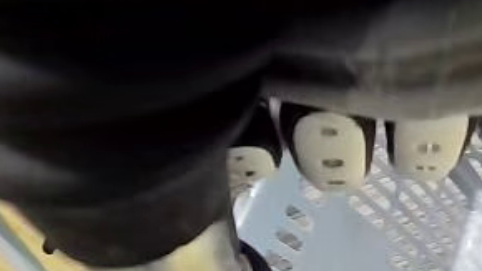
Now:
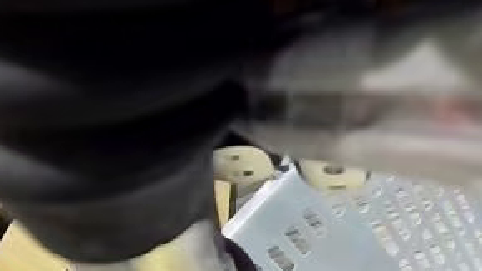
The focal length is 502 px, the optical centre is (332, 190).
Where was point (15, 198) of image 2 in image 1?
on the gripper
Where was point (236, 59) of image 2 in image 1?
on the gripper
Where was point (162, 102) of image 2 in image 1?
on the gripper
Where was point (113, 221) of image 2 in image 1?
on the gripper
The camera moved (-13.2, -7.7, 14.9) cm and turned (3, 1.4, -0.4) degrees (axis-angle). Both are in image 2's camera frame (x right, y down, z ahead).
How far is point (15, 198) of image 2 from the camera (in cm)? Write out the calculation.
In image 1: it moves with the camera, so can't triangulate
Depth by eye ≈ 6.5 cm
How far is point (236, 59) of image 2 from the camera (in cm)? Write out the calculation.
In image 1: it moves with the camera, so can't triangulate
Depth by eye ≈ 6.5 cm
